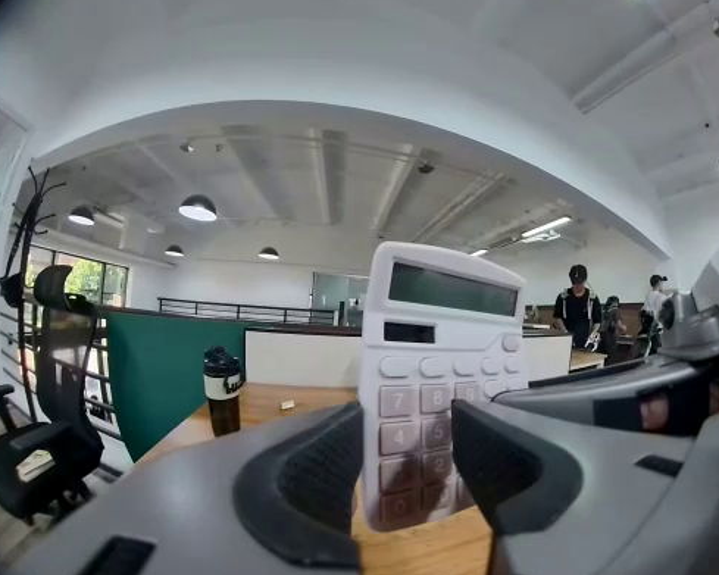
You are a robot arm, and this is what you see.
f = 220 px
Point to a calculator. x=440, y=365
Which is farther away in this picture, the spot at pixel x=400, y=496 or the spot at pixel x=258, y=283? the spot at pixel x=258, y=283
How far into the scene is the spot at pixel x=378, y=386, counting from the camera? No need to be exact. 109 millimetres
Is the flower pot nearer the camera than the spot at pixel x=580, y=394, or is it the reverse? flower pot not found
